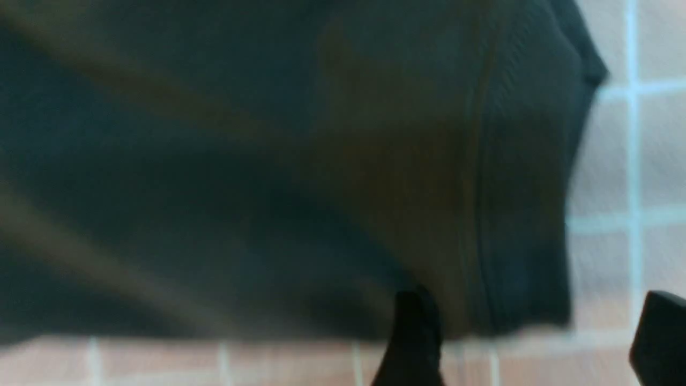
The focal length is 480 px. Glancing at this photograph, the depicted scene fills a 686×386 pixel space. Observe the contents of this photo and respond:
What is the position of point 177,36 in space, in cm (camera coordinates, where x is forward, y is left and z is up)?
(14.3, 4.9, 4.7)

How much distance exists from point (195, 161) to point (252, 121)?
2.2 cm

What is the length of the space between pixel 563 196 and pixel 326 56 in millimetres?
85

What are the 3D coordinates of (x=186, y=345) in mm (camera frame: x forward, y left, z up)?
(168, 54, -51)

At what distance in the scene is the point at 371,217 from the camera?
5.97 inches

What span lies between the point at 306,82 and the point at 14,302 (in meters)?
0.120

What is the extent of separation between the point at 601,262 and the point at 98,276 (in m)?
0.163

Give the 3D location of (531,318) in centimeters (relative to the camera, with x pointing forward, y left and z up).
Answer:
(16.3, -6.3, -4.1)

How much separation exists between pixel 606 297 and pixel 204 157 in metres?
0.139

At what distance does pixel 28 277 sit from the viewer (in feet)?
0.516

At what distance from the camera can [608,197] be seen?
154mm

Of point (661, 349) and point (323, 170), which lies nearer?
point (661, 349)

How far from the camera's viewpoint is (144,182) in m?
0.151

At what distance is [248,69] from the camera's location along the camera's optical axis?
0.144 meters

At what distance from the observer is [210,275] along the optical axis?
15.7cm

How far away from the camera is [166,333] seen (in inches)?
6.55

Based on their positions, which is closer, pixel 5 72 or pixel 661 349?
pixel 661 349

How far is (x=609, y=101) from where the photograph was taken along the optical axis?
14.7cm

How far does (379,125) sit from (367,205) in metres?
0.025

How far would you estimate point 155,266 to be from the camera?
0.511 ft
